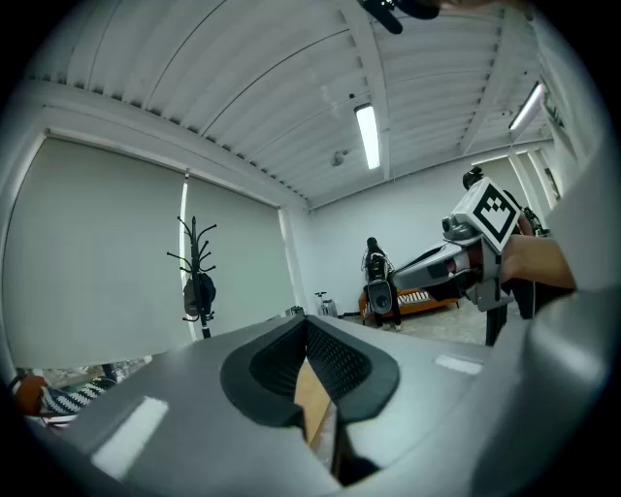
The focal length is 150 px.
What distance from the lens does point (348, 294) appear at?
10.194ft

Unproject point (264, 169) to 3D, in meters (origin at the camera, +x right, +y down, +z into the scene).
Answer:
(-0.701, -1.250, 2.167)

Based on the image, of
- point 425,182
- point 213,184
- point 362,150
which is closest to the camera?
point 213,184

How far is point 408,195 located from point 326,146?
2041mm

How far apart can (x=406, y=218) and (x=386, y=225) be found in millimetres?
434

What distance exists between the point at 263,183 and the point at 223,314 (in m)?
1.94

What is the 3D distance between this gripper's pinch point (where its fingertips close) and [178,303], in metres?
1.54

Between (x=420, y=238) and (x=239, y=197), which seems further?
(x=420, y=238)

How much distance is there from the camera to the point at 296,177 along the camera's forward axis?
2.55 m

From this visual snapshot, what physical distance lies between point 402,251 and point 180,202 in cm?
362.6

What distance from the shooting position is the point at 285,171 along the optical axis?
2.33 metres

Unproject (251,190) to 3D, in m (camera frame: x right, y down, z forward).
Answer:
(-0.868, -0.864, 2.116)

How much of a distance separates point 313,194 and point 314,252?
4.465 feet

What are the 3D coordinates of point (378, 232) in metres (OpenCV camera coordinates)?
(1.514, -0.291, 2.916)

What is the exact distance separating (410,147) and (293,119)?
2137 millimetres

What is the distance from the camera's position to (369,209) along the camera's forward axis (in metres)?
3.04

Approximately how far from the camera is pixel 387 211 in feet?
9.37

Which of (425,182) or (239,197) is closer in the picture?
(239,197)

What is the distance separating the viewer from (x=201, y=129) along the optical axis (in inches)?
46.39

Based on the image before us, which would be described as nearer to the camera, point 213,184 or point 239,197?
point 213,184

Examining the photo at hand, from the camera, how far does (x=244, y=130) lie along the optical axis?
1404 millimetres

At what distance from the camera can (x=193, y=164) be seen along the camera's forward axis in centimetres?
131.5

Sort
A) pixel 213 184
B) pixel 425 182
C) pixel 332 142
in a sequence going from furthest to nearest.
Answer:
1. pixel 425 182
2. pixel 332 142
3. pixel 213 184

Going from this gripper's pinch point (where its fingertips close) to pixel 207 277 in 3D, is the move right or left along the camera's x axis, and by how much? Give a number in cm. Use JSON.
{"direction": "left", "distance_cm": 70.5}

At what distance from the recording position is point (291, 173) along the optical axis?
2411 millimetres

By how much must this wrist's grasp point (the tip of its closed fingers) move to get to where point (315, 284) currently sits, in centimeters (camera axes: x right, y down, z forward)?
(15.8, 73.3, 278.5)

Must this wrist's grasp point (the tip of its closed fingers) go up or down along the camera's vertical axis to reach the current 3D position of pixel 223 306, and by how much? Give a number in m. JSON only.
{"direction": "down", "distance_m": 0.596}
